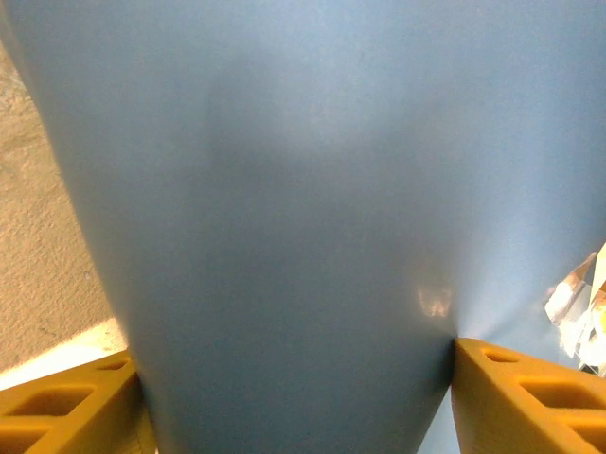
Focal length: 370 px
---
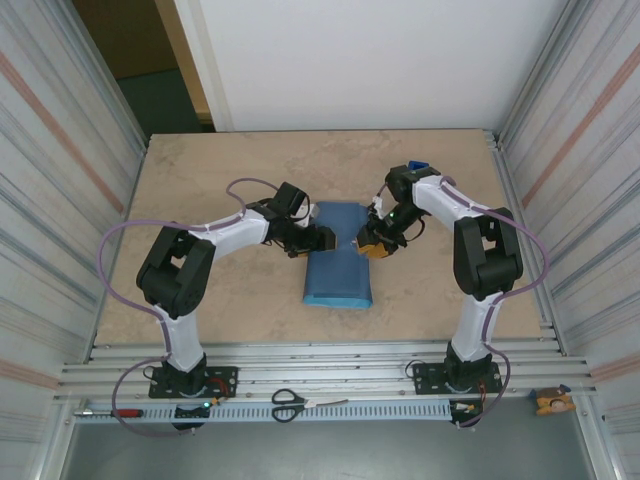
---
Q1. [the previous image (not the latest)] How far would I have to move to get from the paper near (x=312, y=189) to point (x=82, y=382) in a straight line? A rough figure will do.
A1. Best guess: 6 centimetres.

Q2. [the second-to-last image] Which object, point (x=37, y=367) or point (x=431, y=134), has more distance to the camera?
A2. It would be point (x=37, y=367).

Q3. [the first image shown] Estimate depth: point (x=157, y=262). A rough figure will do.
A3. 6 centimetres from the camera.

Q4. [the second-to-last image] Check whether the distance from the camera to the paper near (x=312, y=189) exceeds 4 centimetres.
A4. yes

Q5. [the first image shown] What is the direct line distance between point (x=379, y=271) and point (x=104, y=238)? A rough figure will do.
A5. approx 5 centimetres

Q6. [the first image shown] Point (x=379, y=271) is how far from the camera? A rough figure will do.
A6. I'd say 7 centimetres.

